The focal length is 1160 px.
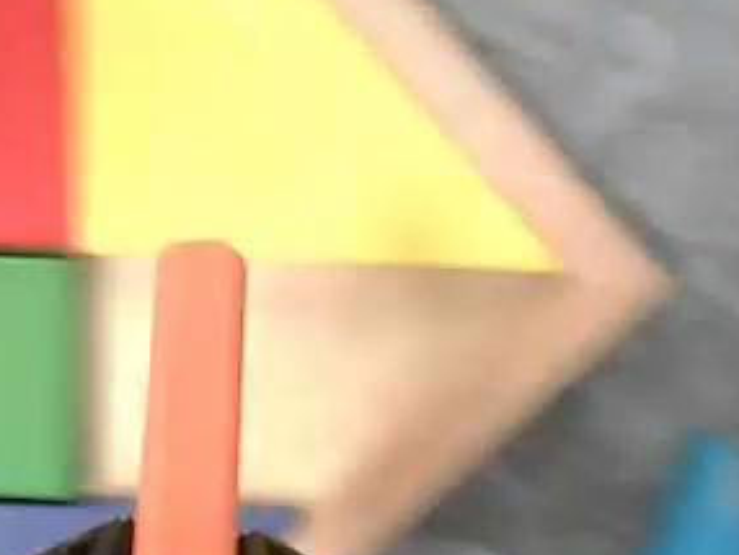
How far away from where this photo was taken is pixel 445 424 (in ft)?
0.569

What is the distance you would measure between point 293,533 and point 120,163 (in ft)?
0.198

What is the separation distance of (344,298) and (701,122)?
2.37 inches

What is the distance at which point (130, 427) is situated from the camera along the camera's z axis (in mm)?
175

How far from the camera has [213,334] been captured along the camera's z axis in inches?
4.70

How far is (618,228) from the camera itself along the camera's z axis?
0.175 meters

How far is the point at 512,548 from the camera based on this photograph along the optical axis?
0.607 feet

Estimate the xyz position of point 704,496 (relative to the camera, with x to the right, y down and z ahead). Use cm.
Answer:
(5.1, 3.4, 18.1)

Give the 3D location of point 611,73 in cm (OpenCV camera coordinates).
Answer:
(3.6, -3.0, 18.2)

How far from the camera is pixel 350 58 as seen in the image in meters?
0.170

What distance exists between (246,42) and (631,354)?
0.248ft

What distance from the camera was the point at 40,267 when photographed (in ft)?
0.543

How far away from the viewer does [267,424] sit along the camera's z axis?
17.3 cm

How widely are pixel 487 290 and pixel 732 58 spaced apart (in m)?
0.051

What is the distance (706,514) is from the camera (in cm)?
17.9

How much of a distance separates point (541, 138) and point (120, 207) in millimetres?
61

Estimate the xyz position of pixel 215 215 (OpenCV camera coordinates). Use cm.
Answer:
(-2.2, -0.9, 16.9)

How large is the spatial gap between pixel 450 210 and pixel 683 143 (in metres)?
0.039
